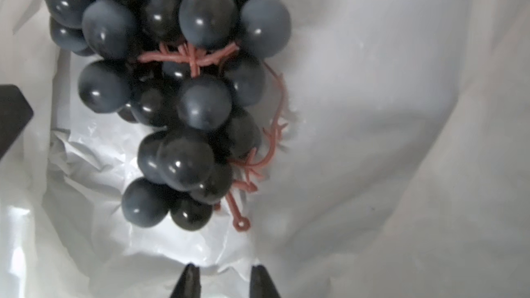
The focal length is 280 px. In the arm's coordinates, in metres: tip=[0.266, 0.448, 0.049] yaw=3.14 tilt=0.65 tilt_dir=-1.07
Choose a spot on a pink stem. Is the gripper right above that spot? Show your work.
Pink stem: pixel (185, 58)
Going straight down, the gripper lands at: (249, 241)
Gap right in the image ≈ -0.011 m
Gap up in the image ≈ 0.071 m
Image right, in the arm's axes = (cos(yaw), sin(yaw)) = (cos(3.14), sin(3.14)) = (-1.000, 0.002)
Image up, in the arm's axes = (-sin(yaw), cos(yaw)) = (-0.002, -1.000)
Move = gap right * image right + gap up * image up = -0.011 * (-1.000, 0.002) + 0.071 * (-0.002, -1.000) = (0.011, -0.071) m
Target = tip + move = (0.266, 0.448) + (0.011, -0.071) = (0.277, 0.377) m
Length of the move = sqrt(0.011^2 + (-0.071)^2) = 0.072 m
Lined up (within 0.02 m)? 0.072 >= 0.02, so no
